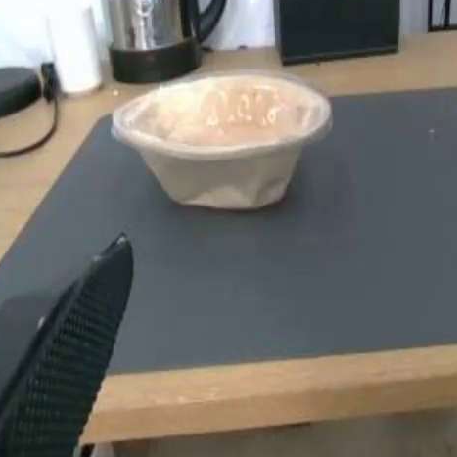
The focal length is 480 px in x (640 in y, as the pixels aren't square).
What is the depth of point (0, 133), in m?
0.627
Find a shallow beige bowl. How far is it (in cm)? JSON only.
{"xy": [246, 111], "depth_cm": 48.7}
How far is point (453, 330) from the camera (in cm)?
30.6
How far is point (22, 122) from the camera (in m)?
0.648
